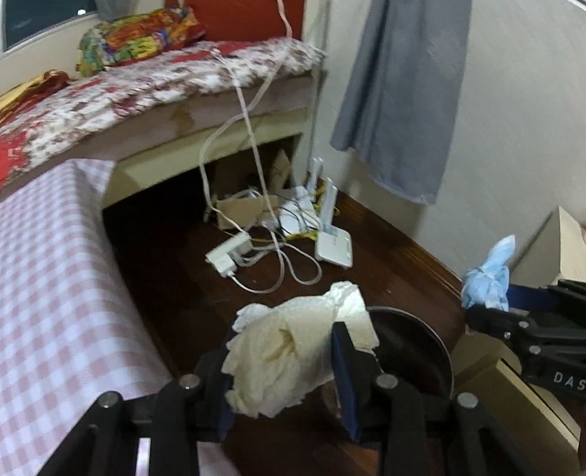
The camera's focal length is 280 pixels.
Figure out whether the spot at pixel (482, 282) or the spot at pixel (110, 194) is nearer the camera. Answer: spot at pixel (482, 282)
How much farther than the spot at pixel (149, 75) is the spot at pixel (312, 64) from the camera? (Unit: cm) Leave out the unit. Answer: 16.2
Which one is more in the foreground, the spot at pixel (366, 125) or the spot at pixel (151, 405)? Answer: spot at pixel (151, 405)
Could you estimate how far the spot at pixel (308, 189) is from the camera? (Unit: cm) Leave out the unit. Answer: 102.4
Say how far the spot at pixel (110, 194) is from the spot at pixel (366, 125). (Unit: cm) Leave out the unit. Answer: 61.1
